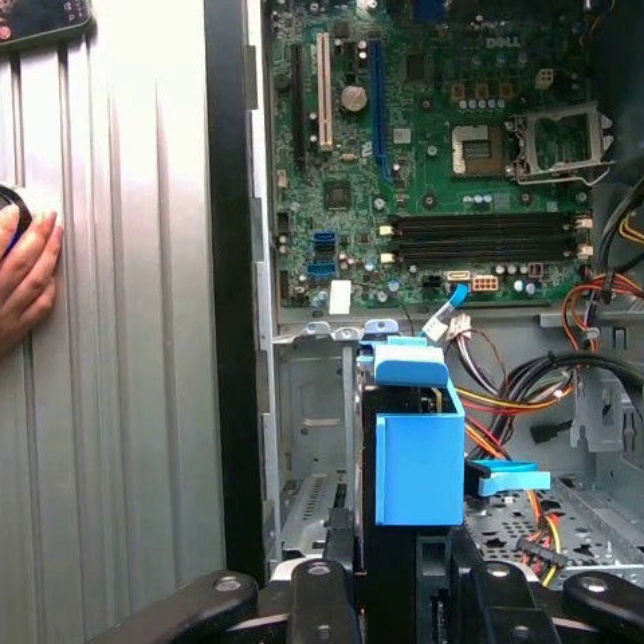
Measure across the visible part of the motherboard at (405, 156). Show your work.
Real span ≈ 24.9 cm
Edge pixels: (274, 156), (603, 156)
Span in the image = 603 - 274 = 329 px
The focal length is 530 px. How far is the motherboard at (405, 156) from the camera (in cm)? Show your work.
Distance from the camera = focal length · real span / span in the image = 530 · 24.9 / 329 = 40.1 cm
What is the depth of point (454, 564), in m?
0.121
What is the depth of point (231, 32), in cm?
25.7
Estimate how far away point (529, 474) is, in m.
0.246
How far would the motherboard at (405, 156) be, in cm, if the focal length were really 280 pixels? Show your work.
Distance from the camera = focal length · real span / span in the image = 280 · 24.9 / 329 = 21.2 cm
